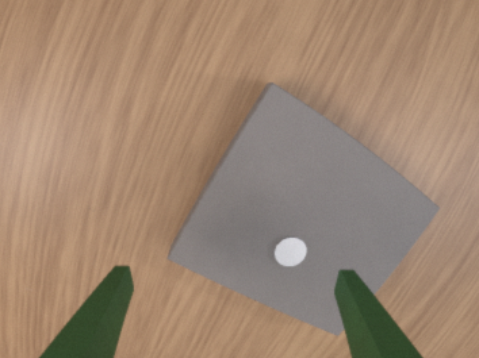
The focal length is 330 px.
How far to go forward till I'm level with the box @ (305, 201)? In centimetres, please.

5.3 centimetres along the approach axis.

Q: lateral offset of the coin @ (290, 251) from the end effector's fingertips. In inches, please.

Estimate: 1.3 inches to the right.

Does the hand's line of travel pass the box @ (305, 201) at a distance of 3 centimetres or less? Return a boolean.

false

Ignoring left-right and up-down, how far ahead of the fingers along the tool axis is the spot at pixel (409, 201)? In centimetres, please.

Estimated 5.6 centimetres.

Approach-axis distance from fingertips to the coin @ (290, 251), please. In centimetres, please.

4.7 centimetres or so.

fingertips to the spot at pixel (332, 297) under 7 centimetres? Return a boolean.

false

